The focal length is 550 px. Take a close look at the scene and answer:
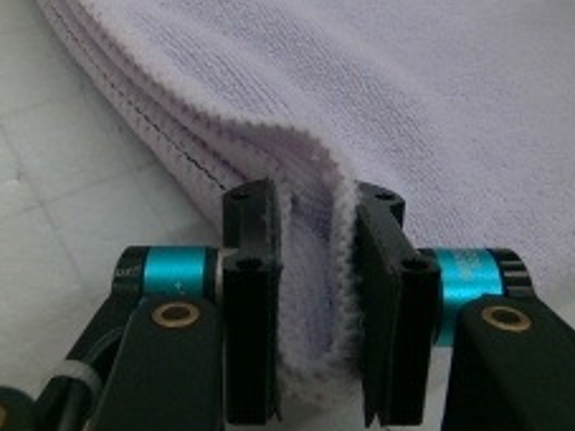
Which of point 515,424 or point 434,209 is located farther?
point 434,209

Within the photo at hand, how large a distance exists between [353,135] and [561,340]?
7.3 centimetres

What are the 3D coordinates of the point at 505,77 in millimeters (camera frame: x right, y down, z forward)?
(67, -43, 173)

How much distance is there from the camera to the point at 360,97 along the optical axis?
141mm

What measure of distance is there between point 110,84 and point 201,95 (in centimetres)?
2.4

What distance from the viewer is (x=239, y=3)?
149mm

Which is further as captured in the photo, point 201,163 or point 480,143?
point 480,143

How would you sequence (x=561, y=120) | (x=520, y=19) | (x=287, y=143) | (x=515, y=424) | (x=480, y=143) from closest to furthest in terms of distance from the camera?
1. (x=515, y=424)
2. (x=287, y=143)
3. (x=480, y=143)
4. (x=561, y=120)
5. (x=520, y=19)

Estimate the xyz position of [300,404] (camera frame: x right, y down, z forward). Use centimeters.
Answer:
(0.2, 3.2, 9.5)

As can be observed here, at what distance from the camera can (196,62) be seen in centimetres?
12.2

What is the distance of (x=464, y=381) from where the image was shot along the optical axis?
69 millimetres

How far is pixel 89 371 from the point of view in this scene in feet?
0.213

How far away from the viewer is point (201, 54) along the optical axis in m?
0.125

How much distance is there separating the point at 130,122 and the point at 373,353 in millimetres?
66

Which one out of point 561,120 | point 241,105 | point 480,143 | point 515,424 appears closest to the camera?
point 515,424

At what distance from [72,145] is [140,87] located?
0.023 meters

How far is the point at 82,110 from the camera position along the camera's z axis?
119 mm

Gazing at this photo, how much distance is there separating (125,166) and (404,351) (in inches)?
2.71

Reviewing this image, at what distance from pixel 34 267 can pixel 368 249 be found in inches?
2.46

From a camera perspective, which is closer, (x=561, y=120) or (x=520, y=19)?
(x=561, y=120)

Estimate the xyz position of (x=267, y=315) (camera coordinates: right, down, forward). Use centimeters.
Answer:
(-0.3, 1.3, 7.2)

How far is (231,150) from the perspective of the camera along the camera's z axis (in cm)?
9.8

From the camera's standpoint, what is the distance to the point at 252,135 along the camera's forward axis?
0.317ft
